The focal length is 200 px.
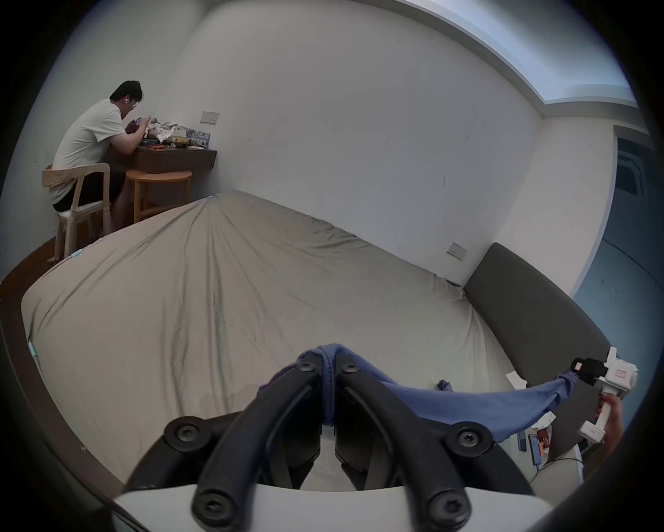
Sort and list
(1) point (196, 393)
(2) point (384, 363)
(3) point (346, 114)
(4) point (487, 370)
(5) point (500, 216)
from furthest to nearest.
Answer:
(5) point (500, 216) → (3) point (346, 114) → (4) point (487, 370) → (2) point (384, 363) → (1) point (196, 393)

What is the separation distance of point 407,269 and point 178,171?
5.321ft

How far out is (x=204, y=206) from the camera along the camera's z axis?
34.06 inches

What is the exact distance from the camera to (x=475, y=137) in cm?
95.0

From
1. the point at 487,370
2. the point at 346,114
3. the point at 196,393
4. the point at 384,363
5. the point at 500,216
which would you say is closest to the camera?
the point at 196,393

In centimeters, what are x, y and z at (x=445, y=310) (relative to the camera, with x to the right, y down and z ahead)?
(62.5, 24.0, 96.0)

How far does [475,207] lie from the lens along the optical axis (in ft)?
3.877

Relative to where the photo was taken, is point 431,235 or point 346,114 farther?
point 431,235

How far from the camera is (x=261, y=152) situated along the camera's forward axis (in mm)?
1166

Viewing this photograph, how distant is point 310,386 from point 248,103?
162.5cm

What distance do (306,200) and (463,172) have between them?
114.6cm

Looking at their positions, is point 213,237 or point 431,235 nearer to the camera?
point 213,237

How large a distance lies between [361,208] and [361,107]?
0.693m

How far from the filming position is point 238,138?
1119 millimetres

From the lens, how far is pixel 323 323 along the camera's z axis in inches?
21.84

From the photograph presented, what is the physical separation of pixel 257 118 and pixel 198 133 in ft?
1.615

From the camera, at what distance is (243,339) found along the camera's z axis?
1.314 ft

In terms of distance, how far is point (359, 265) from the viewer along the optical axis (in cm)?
100.2

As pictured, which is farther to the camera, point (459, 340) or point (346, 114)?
point (346, 114)

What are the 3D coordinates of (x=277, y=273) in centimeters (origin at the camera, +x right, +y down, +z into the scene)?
(-19.2, 2.2, 66.8)

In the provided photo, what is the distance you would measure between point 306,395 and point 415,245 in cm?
145.9

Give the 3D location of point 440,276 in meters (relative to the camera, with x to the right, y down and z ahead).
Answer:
(0.888, 0.081, 1.459)

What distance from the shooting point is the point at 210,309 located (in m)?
0.423
